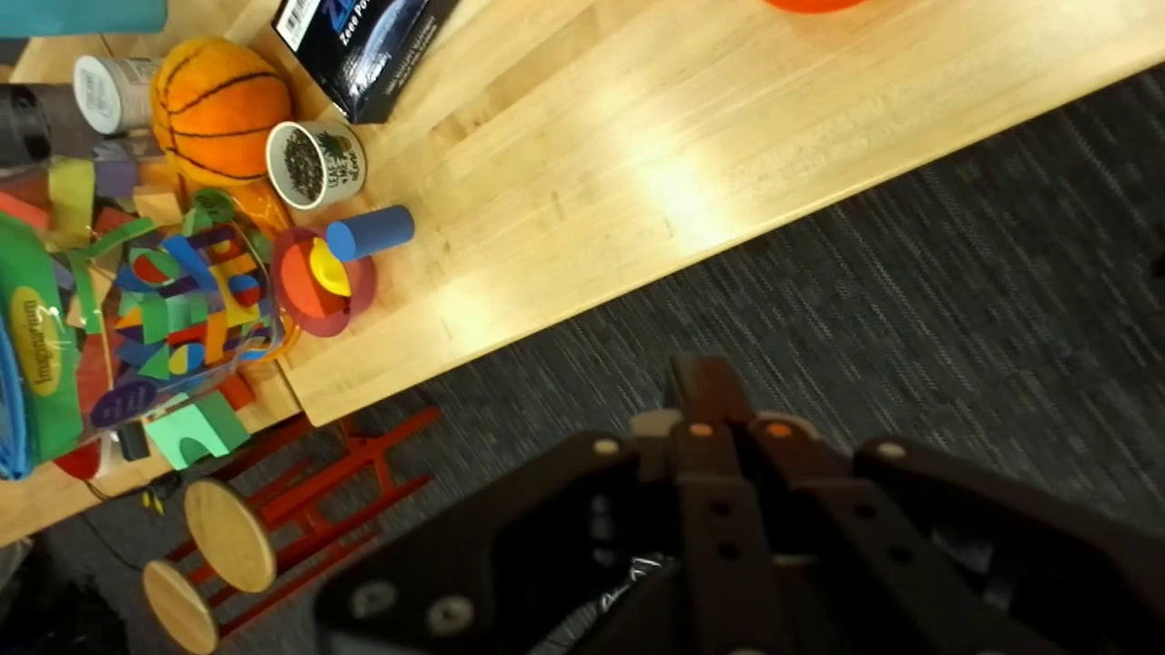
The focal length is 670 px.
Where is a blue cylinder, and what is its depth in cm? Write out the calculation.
Position in the image: (369, 233)
Edge pixels: (327, 245), (413, 222)
Size in pixels = √((413 - 327)² + (245 - 222)²) = 89 px
Real size ≈ 8.4 cm
Depth = focal length × real size / size in pixels = 670 × 8.4 / 89 = 63.2 cm
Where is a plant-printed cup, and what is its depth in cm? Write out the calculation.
Position in the image: (317, 166)
Edge pixels: (266, 168), (366, 163)
Size in pixels = √((366 - 266)² + (168 - 163)²) = 100 px
Real size ≈ 9.9 cm
Depth = focal length × real size / size in pixels = 670 × 9.9 / 100 = 66.3 cm
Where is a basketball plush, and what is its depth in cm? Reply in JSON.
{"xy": [220, 110], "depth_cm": 61.3}
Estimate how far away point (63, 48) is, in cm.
85.7
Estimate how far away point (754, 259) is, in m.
1.577
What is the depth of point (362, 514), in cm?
201.7
